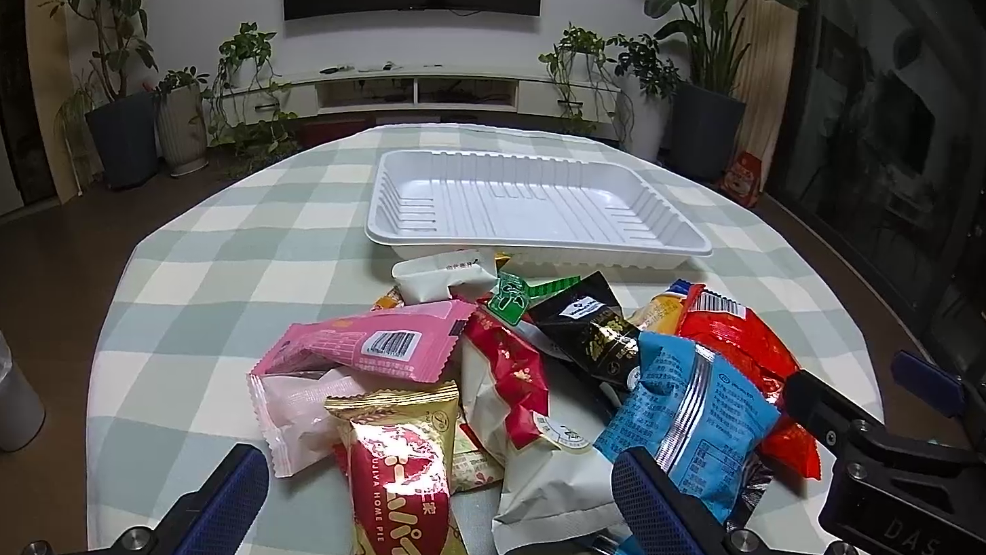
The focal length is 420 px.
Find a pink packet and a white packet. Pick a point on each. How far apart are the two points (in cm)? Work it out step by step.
Pink packet: at (404, 341), depth ≈ 17.6 cm
White packet: at (423, 280), depth ≈ 21.4 cm
Difference across the image ≈ 3.1 cm
Depth difference = 21.4 - 17.6 = 3.8 cm
Straight-line distance = √(difference across the image² + depth difference²) = √(3.1² + 3.8²) = 4.9 cm
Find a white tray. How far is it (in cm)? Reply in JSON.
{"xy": [544, 209], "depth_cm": 37.2}
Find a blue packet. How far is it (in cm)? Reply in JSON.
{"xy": [695, 412], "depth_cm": 13.8}
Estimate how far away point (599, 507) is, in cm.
12.9
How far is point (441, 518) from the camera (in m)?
0.127
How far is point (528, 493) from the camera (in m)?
0.129
